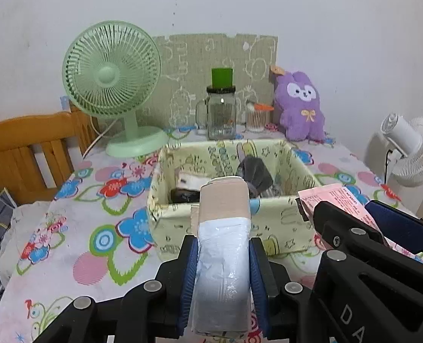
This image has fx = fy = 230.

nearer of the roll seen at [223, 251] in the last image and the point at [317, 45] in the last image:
The roll seen at [223, 251] in the last image.
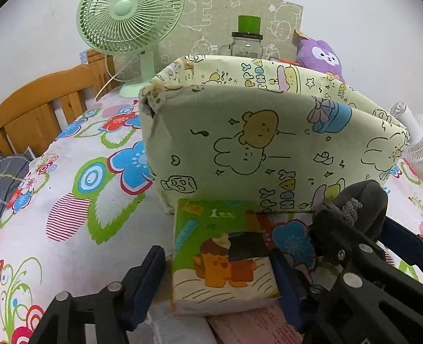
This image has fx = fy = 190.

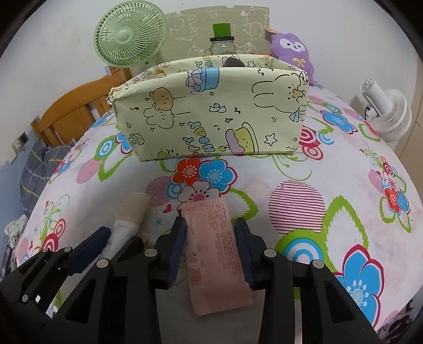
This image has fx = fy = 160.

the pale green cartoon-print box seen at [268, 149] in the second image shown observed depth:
10cm.
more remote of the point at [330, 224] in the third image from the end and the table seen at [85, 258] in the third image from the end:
The table seen at [85, 258] in the third image from the end.
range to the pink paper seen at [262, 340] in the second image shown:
7cm.
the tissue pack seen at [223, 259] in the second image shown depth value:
9cm.
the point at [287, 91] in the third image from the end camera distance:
60cm.
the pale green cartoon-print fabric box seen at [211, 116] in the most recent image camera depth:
14cm.
